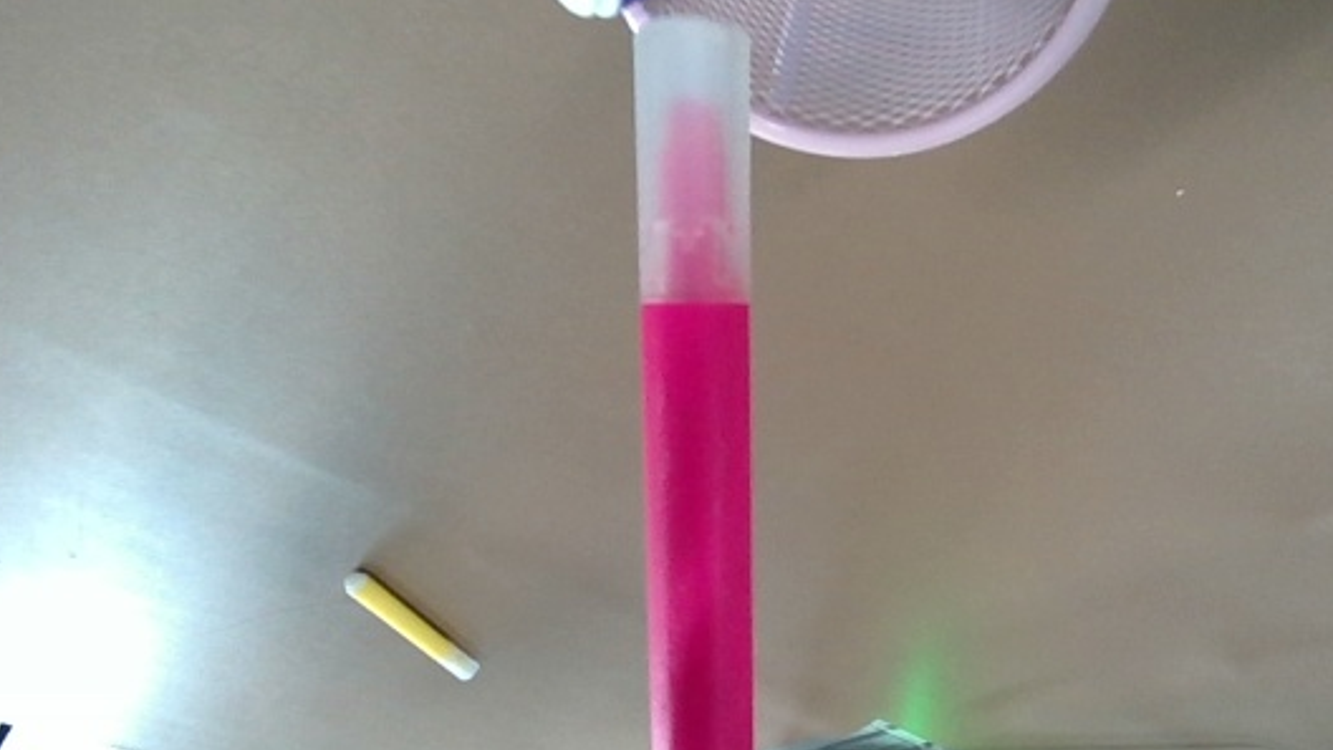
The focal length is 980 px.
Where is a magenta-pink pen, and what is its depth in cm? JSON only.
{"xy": [687, 61], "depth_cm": 12.2}
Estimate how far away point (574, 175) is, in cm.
32.6
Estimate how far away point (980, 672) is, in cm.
60.4
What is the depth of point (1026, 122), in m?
0.289
